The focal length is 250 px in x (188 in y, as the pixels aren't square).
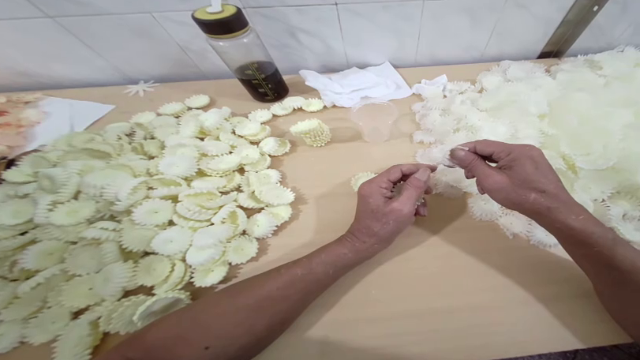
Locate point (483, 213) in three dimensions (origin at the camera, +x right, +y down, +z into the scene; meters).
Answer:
(0.216, 0.062, 0.300)

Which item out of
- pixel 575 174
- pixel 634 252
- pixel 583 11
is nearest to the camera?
pixel 634 252

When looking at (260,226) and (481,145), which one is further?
(260,226)

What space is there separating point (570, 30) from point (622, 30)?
0.13 meters

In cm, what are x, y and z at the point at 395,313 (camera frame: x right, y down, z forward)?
(8.4, 19.2, 28.3)

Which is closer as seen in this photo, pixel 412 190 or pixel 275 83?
pixel 412 190

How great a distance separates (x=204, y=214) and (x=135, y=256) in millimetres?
112

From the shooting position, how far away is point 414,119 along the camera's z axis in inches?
15.75

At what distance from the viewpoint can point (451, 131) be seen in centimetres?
34.5

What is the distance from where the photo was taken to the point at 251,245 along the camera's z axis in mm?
359

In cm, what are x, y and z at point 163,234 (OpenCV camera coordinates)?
(-17.3, 8.0, 35.4)

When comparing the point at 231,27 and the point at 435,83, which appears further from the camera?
the point at 435,83

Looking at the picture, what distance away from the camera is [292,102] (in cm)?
46.2

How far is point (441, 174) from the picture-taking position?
323mm

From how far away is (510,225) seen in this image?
0.947 feet

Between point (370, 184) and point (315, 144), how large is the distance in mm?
168

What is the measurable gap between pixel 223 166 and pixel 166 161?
0.06 metres

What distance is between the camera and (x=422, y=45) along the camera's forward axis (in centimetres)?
43.8

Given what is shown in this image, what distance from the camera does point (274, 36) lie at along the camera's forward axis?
0.46 meters

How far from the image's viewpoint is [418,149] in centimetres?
37.2

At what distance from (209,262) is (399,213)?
0.763 feet

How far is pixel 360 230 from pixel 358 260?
0.129 feet

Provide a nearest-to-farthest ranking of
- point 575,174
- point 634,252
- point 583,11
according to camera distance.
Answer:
point 634,252, point 575,174, point 583,11
